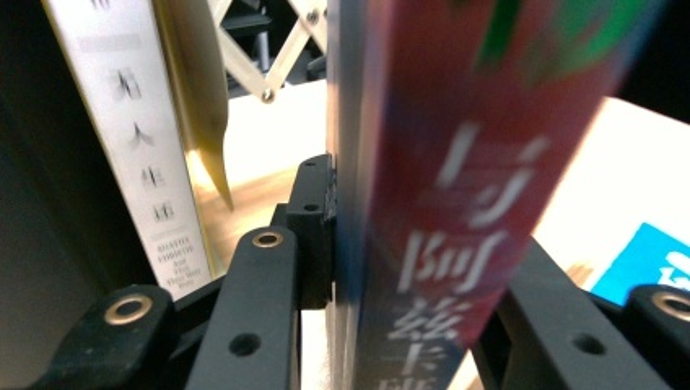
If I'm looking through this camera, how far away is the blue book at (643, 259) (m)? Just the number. 0.170
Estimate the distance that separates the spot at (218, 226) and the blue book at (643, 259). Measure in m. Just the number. 0.232
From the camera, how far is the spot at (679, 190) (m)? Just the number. 0.290
